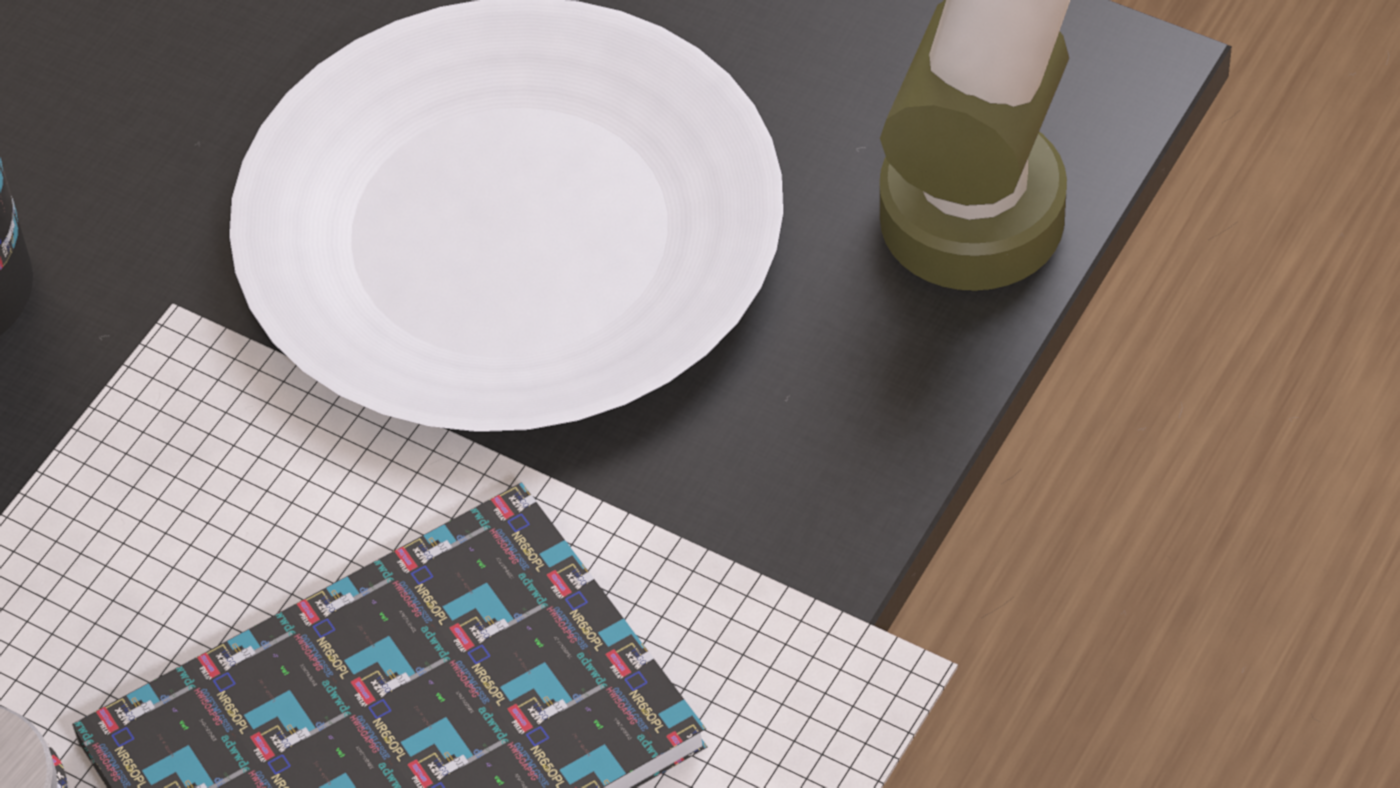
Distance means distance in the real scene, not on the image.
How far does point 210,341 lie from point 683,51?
0.907ft

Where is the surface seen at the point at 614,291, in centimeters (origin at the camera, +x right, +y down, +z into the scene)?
(-4.1, -4.9, 185.0)

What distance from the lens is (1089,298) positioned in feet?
6.13

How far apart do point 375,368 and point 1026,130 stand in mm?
324

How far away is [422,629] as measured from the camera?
5.656 ft

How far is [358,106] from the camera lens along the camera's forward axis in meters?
1.91

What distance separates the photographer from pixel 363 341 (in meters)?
1.83

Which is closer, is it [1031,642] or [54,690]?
[54,690]

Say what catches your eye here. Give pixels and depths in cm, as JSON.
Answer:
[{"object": "plate", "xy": [506, 214], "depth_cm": 188.0}]

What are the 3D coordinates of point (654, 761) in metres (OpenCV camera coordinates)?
(-0.020, 0.160, 1.686)

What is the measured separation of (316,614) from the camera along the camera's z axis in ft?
5.68

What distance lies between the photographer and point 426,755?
1686 millimetres

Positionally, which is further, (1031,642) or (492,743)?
(1031,642)

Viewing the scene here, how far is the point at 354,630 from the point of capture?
67.92 inches

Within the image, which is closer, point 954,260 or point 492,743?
point 492,743

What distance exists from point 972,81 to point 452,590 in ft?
1.08

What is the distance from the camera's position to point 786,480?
178.6 cm

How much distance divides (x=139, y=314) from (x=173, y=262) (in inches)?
1.35
